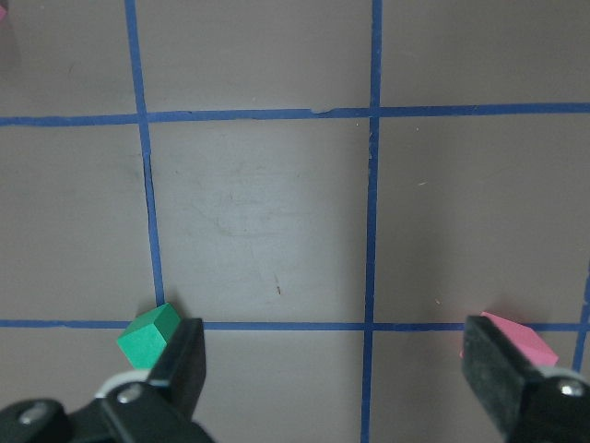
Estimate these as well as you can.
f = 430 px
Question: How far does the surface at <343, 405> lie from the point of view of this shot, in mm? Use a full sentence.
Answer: The surface at <343, 405> is at a depth of 519 millimeters.

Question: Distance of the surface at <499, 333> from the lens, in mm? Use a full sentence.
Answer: Looking through the camera, the surface at <499, 333> is about 128 millimeters away.

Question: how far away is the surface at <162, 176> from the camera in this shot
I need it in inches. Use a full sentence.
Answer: The surface at <162, 176> lies at roughly 18.2 inches from the camera.

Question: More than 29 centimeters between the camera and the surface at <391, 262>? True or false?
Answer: True

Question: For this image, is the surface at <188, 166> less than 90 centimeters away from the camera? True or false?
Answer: True

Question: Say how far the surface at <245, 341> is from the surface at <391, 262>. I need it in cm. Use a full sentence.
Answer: Measured in 3D, the distance from the surface at <245, 341> to the surface at <391, 262> is 19.2 centimeters.

